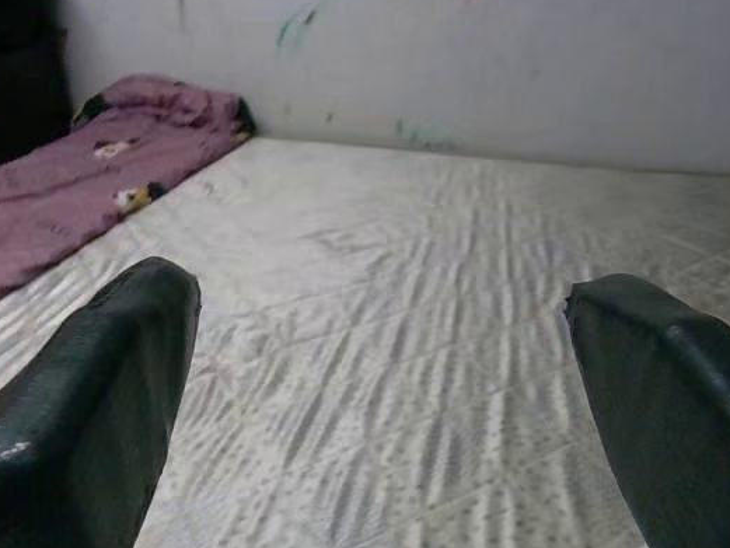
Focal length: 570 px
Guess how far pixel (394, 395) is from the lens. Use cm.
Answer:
Approximately 66.7 cm.
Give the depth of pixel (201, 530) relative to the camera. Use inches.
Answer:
Approximately 20.0 in.
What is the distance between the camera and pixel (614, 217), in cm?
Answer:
Approximately 110.9 cm.
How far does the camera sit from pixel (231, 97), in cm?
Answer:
Approximately 142.0 cm.
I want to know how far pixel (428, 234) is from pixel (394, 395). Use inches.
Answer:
Approximately 16.7 in.
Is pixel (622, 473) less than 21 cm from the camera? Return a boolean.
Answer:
True
